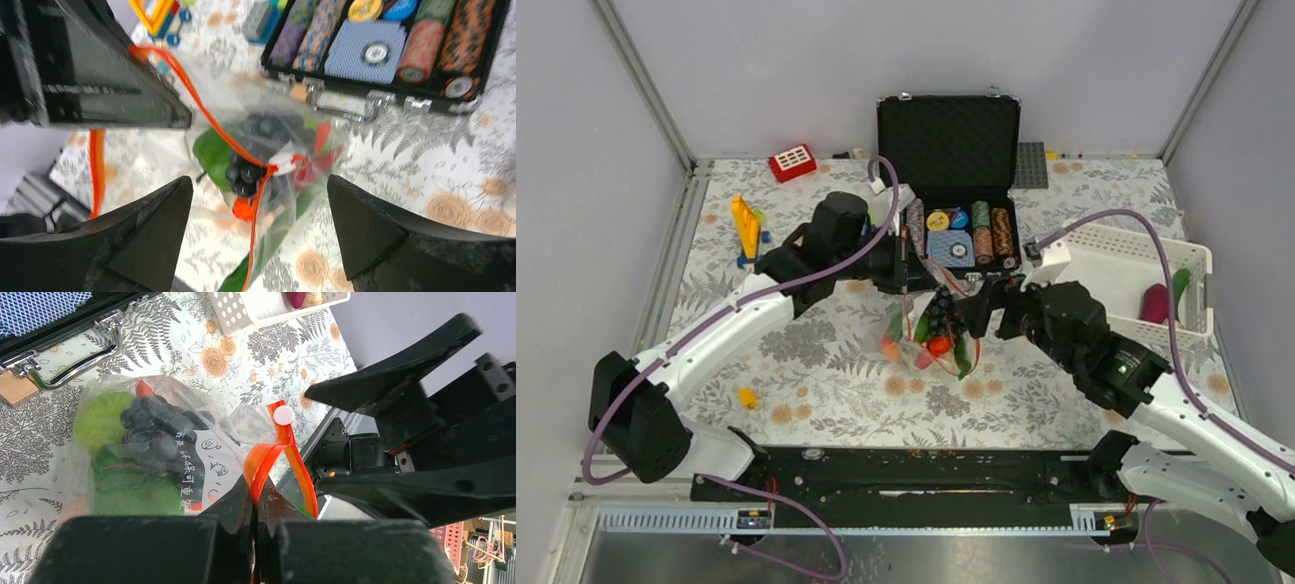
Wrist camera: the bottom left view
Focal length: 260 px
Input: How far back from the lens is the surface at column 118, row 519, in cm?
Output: I'd say 3.4 cm.
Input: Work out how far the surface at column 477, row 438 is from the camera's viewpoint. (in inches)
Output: The surface at column 477, row 438 sits about 6.3 in away.
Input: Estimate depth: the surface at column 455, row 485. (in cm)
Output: Maybe 14.0 cm.
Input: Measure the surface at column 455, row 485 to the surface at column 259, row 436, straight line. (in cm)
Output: Close to 32.1 cm.
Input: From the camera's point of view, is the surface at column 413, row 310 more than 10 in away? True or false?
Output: True.
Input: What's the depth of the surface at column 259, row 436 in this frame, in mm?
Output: Estimated at 441 mm.
